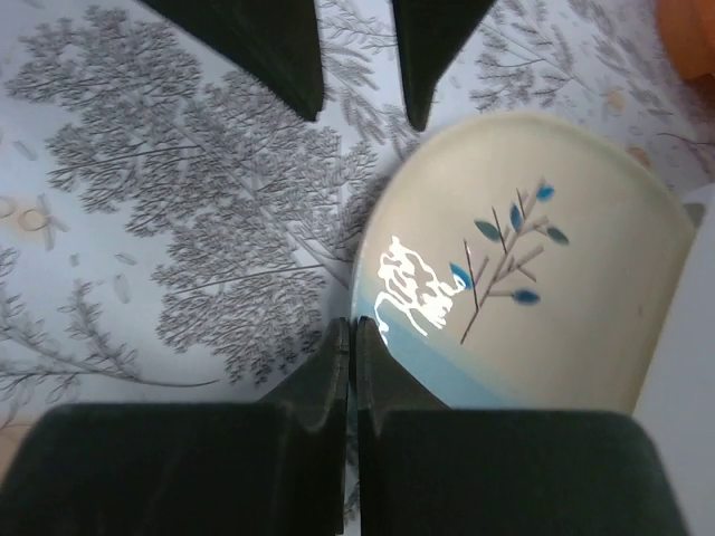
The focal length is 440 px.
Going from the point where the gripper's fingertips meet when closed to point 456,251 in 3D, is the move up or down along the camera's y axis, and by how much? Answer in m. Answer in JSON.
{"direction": "up", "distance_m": 0.028}

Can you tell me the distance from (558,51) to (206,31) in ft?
0.71

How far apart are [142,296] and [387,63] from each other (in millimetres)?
142

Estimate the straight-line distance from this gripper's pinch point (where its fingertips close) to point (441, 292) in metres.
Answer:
0.04

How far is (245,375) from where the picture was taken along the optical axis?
0.478ft

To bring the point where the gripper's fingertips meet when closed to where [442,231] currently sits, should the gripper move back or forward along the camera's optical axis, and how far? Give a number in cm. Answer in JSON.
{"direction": "forward", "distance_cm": 2.9}

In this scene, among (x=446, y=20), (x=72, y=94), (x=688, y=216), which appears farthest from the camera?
(x=688, y=216)

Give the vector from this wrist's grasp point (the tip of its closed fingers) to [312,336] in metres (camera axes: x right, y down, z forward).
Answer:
(-0.015, 0.004, 0.007)

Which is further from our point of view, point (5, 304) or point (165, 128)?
point (165, 128)

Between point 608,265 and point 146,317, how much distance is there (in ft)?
0.64

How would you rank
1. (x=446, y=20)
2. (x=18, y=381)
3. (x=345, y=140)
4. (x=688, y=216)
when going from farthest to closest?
(x=688, y=216) > (x=345, y=140) > (x=18, y=381) > (x=446, y=20)

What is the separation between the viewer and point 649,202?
8.64 inches

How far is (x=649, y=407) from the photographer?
15.7cm

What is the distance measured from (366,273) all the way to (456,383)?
0.176 feet

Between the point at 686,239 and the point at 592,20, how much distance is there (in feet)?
0.47

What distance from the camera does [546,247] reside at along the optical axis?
19.4cm

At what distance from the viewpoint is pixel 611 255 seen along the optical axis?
0.672 ft

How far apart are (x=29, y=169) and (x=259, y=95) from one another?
82 mm

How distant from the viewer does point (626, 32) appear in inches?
10.63

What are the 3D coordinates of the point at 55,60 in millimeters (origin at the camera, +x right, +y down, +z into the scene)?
(-102, -71, 146)

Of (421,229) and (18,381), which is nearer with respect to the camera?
(18,381)

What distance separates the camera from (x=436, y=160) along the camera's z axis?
0.18 meters

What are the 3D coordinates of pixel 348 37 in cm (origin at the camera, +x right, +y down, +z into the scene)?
(-0.4, -10.3, 19.2)

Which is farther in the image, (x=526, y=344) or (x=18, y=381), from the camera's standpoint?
(x=526, y=344)

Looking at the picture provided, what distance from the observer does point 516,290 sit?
0.18 metres

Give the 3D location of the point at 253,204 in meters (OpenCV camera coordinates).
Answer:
(-0.038, -0.025, 0.159)

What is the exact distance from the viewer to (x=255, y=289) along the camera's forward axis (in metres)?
0.15
